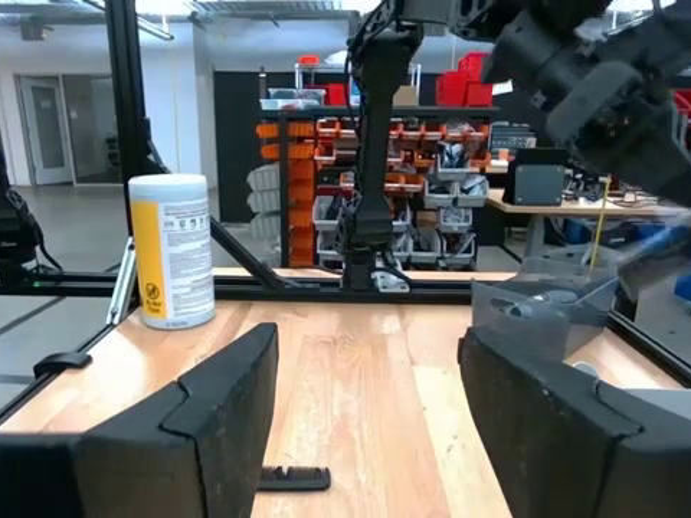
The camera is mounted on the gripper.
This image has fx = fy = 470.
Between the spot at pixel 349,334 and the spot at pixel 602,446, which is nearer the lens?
spot at pixel 602,446

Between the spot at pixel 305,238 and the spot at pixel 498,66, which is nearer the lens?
spot at pixel 498,66

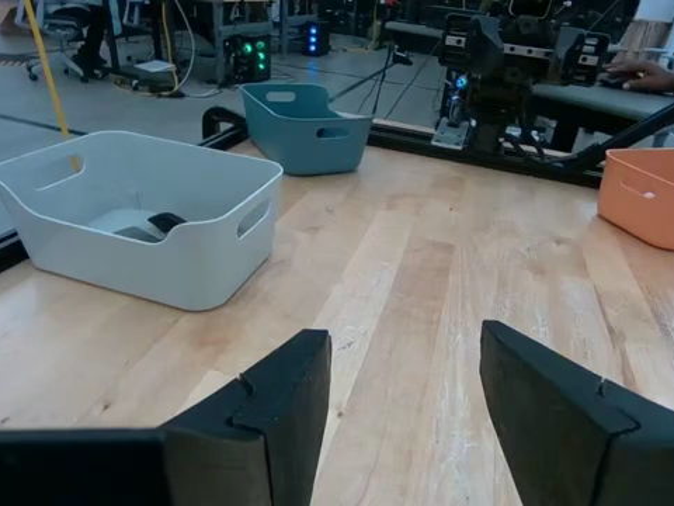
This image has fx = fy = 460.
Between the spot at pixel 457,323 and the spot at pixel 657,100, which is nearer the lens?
spot at pixel 457,323

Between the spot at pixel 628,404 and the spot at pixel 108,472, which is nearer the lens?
spot at pixel 108,472

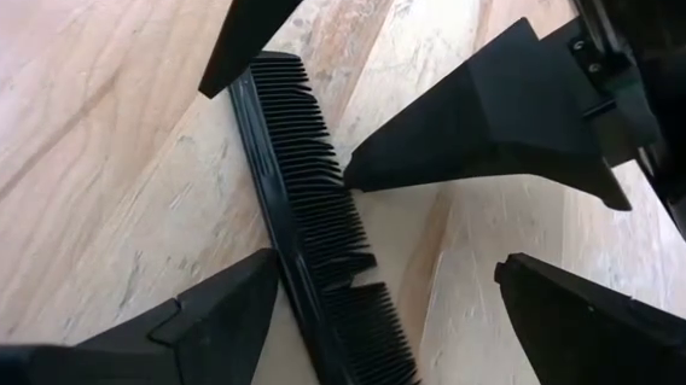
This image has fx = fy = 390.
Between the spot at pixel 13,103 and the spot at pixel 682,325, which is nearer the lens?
spot at pixel 682,325

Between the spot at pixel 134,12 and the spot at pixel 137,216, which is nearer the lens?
spot at pixel 137,216

